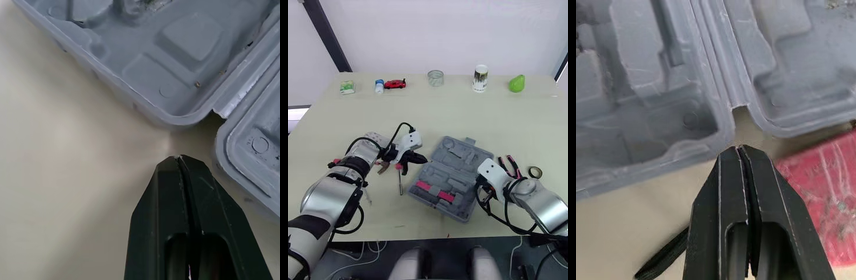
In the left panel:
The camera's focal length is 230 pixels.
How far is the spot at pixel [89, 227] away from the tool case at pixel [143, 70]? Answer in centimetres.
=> About 7.6 centimetres.
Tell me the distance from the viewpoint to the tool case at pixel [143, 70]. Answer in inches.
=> About 4.5 inches.
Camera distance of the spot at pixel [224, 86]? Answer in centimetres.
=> About 9.7 centimetres.
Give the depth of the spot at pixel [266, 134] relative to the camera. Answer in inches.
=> About 3.8 inches.
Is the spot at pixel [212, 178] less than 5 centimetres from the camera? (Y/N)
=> N.
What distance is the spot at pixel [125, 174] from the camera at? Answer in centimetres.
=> About 10.1 centimetres.
